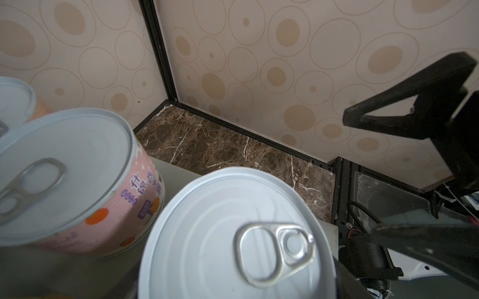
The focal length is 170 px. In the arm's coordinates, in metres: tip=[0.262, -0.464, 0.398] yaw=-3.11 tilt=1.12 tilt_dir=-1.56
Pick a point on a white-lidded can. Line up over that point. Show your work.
White-lidded can: at (237, 242)
Spot straight below the gripper: (235, 246)
Gap right in the picture ≈ -0.001 m
Gap up in the picture ≈ -0.003 m
Picture right, in the arm's axes = (cos(yaw), sin(yaw)) = (cos(-3.11), sin(-3.11)) = (-1.000, -0.032)
Picture up, in the arm's axes = (-sin(yaw), cos(yaw)) = (0.032, -1.000)
Move = gap right × picture right + gap up × picture up = -0.001 × (-1.000, -0.032) + (-0.003) × (0.032, -1.000) = (0.001, 0.003) m
New position = tip + move = (0.262, -0.464) + (0.001, 0.003) = (0.263, -0.461) m
Length of the move = √(0.001² + 0.003²) = 0.003 m
Lined up before the move (within 0.02 m)? 0.003 < 0.02, so yes
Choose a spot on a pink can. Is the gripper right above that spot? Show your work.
Pink can: at (82, 187)
Spot straight below the gripper: (235, 246)
Gap right in the picture ≈ -0.075 m
Gap up in the picture ≈ 0.019 m
Picture right, in the arm's axes = (cos(yaw), sin(yaw)) = (cos(-3.11), sin(-3.11)) = (-1.000, -0.032)
Picture up, in the arm's axes = (-sin(yaw), cos(yaw)) = (0.032, -1.000)
Move = gap right × picture right + gap up × picture up = -0.075 × (-1.000, -0.032) + 0.019 × (0.032, -1.000) = (0.076, -0.017) m
New position = tip + move = (0.262, -0.464) + (0.076, -0.017) = (0.338, -0.481) m
Length of the move = √(0.076² + (-0.017)²) = 0.078 m
Lined up (within 0.02 m)? 0.078 ≥ 0.02, so no
